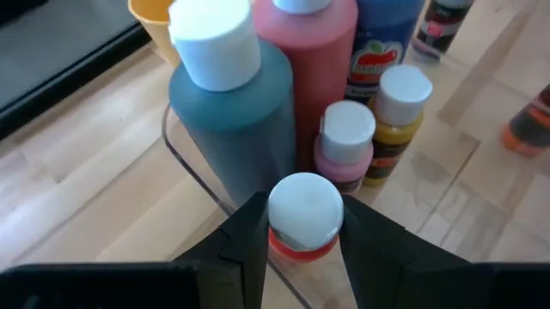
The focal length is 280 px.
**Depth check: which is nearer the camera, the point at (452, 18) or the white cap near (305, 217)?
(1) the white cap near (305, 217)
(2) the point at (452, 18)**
1

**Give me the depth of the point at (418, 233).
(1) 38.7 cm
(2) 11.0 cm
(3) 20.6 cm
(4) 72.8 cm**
3

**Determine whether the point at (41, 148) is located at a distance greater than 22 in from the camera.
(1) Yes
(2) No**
2

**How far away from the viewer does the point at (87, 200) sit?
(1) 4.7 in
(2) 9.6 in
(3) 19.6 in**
2

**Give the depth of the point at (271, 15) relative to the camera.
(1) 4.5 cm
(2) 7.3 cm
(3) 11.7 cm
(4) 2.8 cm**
3

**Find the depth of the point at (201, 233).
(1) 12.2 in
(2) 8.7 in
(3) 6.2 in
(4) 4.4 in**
2

